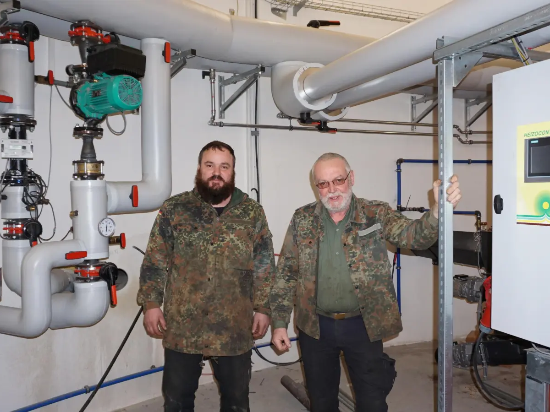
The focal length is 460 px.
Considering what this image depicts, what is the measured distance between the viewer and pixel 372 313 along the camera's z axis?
1969 millimetres

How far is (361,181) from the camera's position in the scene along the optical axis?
393 centimetres

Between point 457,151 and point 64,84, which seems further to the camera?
point 457,151

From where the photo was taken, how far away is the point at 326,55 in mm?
2969

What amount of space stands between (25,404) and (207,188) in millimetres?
1632

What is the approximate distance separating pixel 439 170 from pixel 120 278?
210 centimetres

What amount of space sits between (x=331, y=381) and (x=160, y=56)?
1870 millimetres

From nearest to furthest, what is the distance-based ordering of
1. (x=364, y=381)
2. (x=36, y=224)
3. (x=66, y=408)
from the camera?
(x=364, y=381)
(x=36, y=224)
(x=66, y=408)

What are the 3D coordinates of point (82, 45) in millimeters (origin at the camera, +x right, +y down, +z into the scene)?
(-916, -769, 2238)

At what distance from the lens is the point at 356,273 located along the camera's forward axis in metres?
2.00

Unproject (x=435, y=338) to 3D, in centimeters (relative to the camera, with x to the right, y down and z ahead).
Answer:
(148, 121, 416)

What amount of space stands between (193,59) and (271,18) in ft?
3.01

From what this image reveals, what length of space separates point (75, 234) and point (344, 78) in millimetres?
1568

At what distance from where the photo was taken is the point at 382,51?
81.9 inches

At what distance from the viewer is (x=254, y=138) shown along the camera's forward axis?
3.47 m

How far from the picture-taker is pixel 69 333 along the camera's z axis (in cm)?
277

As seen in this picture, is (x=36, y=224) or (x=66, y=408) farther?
(x=66, y=408)

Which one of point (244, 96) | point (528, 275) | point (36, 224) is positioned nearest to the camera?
point (528, 275)

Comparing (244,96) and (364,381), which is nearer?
(364,381)

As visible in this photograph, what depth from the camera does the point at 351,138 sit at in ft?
12.7

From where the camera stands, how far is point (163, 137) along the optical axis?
8.49 ft

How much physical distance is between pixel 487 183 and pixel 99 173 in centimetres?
364

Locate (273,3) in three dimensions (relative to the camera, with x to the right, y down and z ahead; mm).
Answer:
(-6, -1528, 3474)
